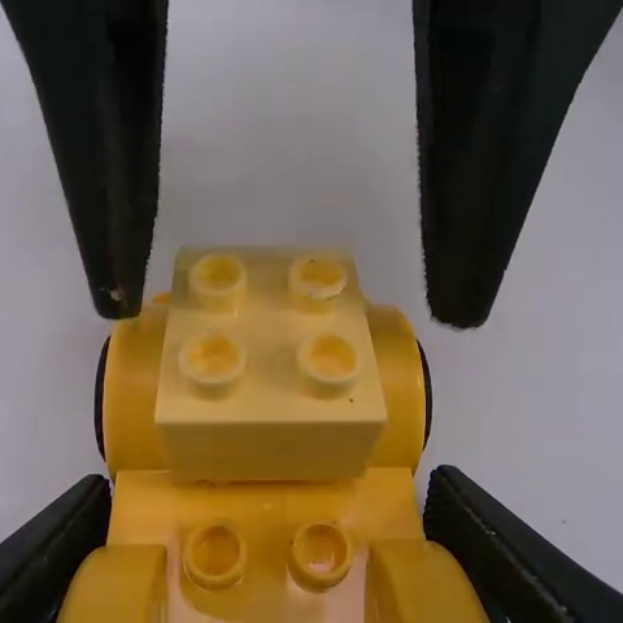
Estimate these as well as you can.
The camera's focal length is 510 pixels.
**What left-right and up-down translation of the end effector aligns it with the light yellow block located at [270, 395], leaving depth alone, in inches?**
0.0 inches to the right; 1.1 inches up

